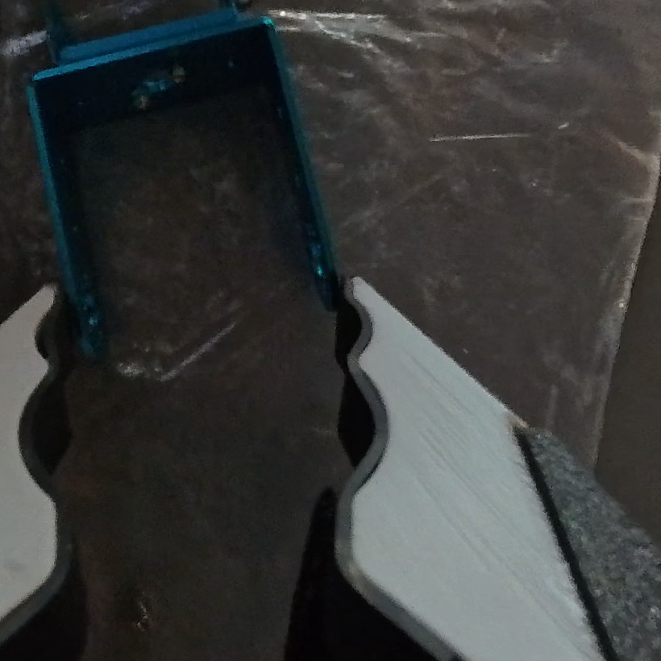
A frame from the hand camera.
> Quick one: depth of point <458, 525>?
Around 80 millimeters.
> Need to know the nearer one: point <109, 340> or point <438, 457>.
Point <438, 457> sits closer.
> I need to know: is point <419, 22> over 120 millimeters from the camera? Return a boolean.
true
> Looking at this photo, is point <465, 587> or point <319, 604> farther from where the picture was taken?
Point <319, 604> is further.
> Estimate the real-world distance between point <14, 647> and point <109, 340>.
About 98 millimeters.
> Give the depth of point <14, 647> relative to the camera.
Roughly 61 millimeters.
> Report the point-to-point distance between point <438, 457> and point <458, 525>.
Straight line: 12 millimeters.
> How much is the distance from point <465, 587> to point <319, 604>?
They're about 84 millimeters apart.
